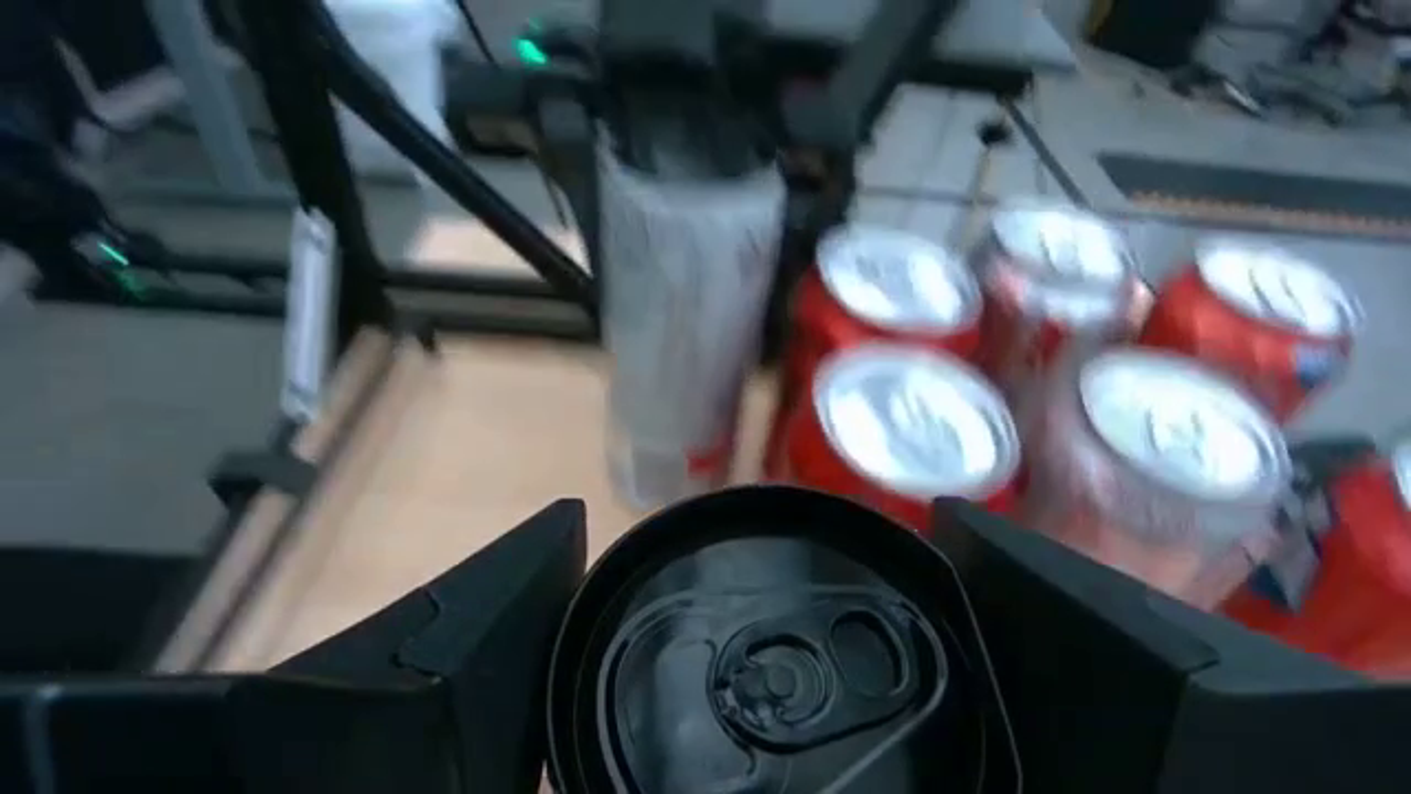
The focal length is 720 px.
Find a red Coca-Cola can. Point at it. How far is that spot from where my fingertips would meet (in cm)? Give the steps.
Where the fingertips would meet: at (767, 522), depth ~ 10.9 cm
Red Coca-Cola can: at (898, 437), depth ~ 18.3 cm
Ahead = object depth - fingertip depth = 18.3 - 10.9 = 7.4 cm
Right of the fingertips ~ 4.1 cm
Down from the fingertips ~ -0.9 cm
Distance = sqrt(ahead**2 + right**2 + down**2) = sqrt(7.4**2 + 4.1**2 + (-0.9)**2) = 8.5 cm
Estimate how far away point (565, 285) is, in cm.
56.9
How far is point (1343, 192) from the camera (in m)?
2.920
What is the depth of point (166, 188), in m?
2.139
